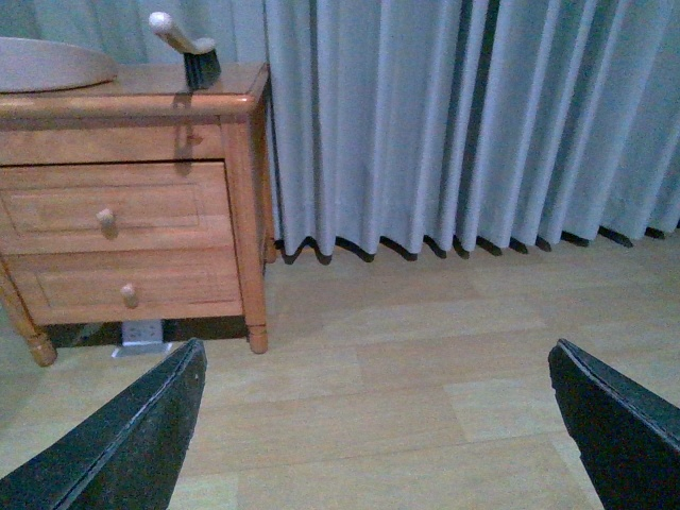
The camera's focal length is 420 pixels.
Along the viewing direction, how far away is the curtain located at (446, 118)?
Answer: 97.4 cm.
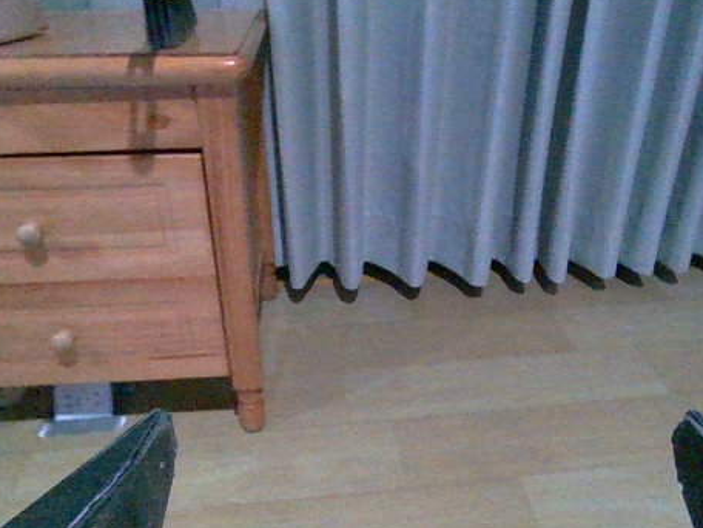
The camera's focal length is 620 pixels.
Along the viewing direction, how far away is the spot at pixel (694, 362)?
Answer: 100.2 cm.
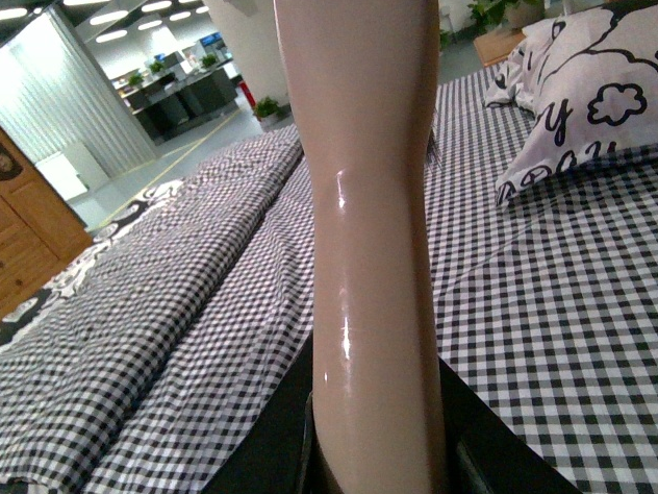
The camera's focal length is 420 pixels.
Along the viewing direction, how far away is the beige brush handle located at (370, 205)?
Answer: 7.8 cm.
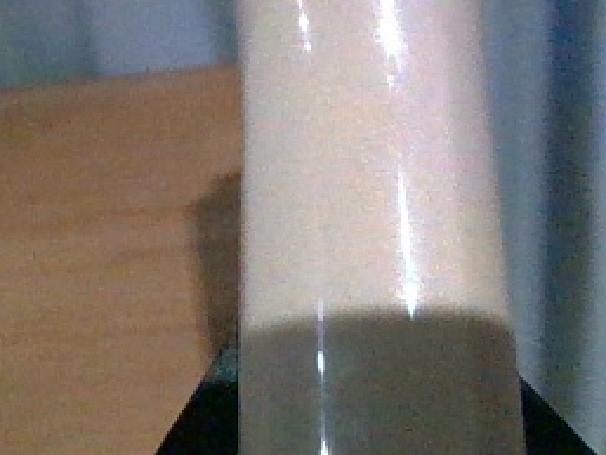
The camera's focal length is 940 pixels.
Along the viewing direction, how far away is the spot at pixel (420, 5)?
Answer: 8.0 cm.
